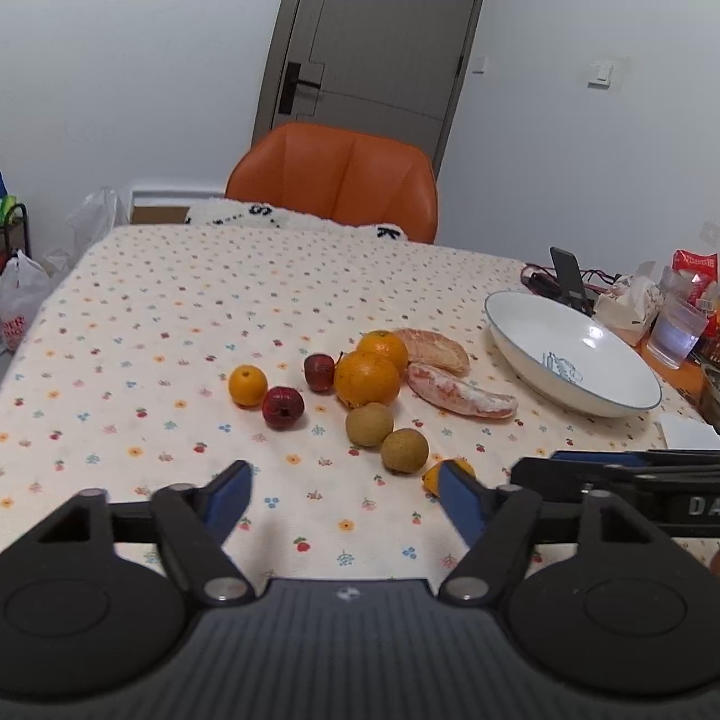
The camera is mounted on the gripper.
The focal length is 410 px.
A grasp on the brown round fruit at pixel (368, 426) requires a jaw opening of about 0.028 m.
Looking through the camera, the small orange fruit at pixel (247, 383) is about 0.243 m away.
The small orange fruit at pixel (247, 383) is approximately 0.024 m in width.
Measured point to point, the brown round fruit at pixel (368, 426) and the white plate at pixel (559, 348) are 0.294 m apart.
